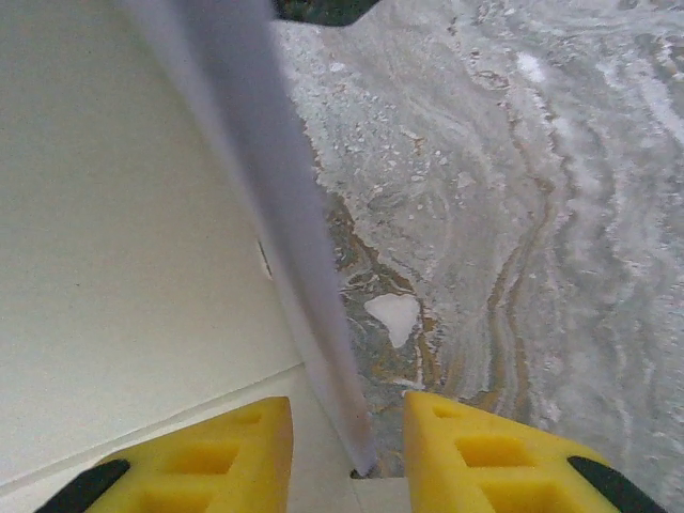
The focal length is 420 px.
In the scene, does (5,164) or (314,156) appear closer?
(5,164)

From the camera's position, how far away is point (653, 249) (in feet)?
0.511

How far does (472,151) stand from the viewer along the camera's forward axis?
20.0 cm

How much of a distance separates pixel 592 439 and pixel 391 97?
188 mm

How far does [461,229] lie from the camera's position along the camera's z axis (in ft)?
0.564

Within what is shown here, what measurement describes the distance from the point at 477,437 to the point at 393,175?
0.467 feet

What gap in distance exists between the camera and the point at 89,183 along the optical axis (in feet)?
0.290

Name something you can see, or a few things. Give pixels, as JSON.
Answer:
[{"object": "wall", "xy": [267, 159]}]

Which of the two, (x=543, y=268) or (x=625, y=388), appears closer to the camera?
(x=625, y=388)

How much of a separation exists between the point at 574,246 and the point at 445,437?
0.396ft

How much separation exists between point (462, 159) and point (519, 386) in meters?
0.109

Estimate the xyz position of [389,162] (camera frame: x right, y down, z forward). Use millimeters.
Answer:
(22, -45, 201)

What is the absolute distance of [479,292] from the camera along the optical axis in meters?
0.153

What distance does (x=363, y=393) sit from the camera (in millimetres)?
135

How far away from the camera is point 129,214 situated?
3.73 inches

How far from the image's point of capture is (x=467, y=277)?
0.517 ft

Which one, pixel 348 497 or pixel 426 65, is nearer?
pixel 348 497

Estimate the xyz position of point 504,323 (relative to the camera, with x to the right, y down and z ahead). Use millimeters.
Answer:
(56, 23, 145)
